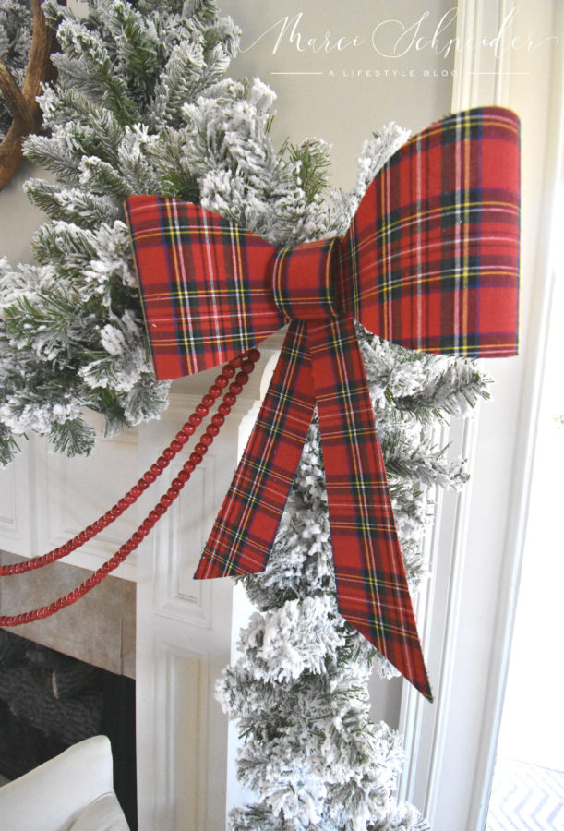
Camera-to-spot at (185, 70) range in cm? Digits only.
68.1
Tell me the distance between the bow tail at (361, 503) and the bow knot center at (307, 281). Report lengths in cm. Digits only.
20.1
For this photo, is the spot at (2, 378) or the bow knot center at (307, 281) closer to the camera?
bow knot center at (307, 281)
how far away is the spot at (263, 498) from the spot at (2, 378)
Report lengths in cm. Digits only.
30.4
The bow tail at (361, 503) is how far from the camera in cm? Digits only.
51.7
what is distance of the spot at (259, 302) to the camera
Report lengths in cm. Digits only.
53.8
